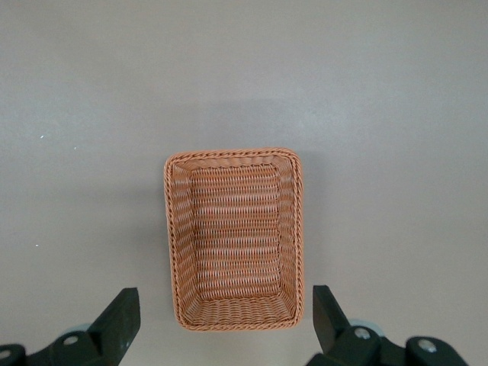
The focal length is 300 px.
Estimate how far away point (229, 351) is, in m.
0.620
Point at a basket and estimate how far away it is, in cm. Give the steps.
Position in the image: (234, 200)
Edge pixels: (232, 150), (239, 329)
Size in pixels = sqrt((239 - 232)**2 + (329 - 150)**2) = 179 px
True size ~ 33.3 cm
Distance = focal length * true size / size in pixels = 300 * 33.3 / 179 = 55.8 cm
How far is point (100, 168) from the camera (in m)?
0.587
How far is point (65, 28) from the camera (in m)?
0.555
